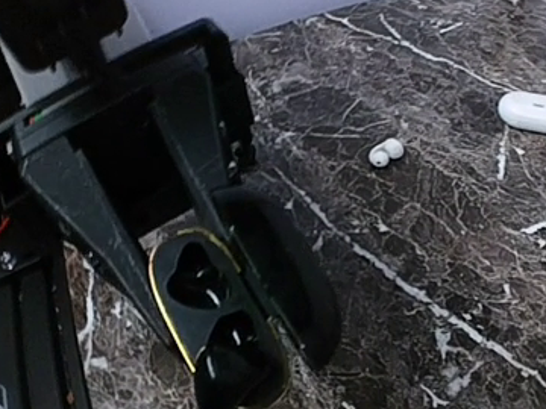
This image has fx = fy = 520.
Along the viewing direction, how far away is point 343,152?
From where the picture was taken, point 343,152 is about 413 millimetres away.

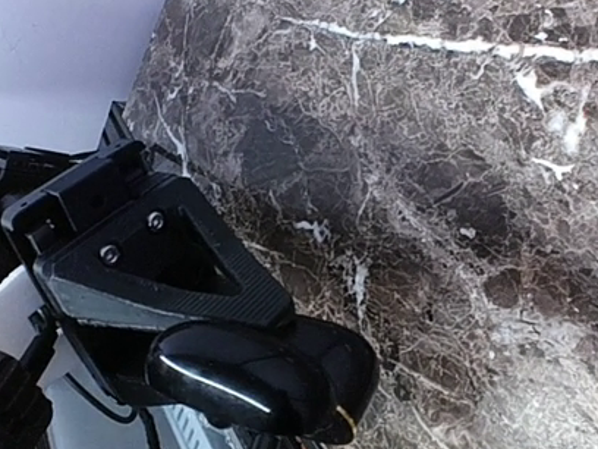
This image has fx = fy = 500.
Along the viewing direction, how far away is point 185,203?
From where the picture was taken, point 185,203 is about 177 millimetres away.

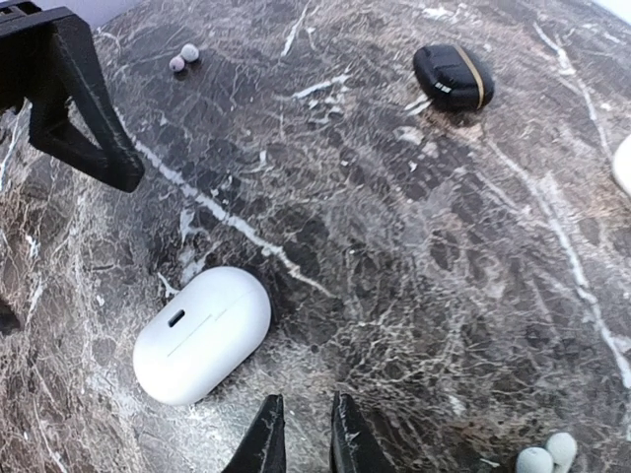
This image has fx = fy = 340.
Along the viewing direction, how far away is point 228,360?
From where the picture was taken, point 228,360 is about 120 millimetres away.

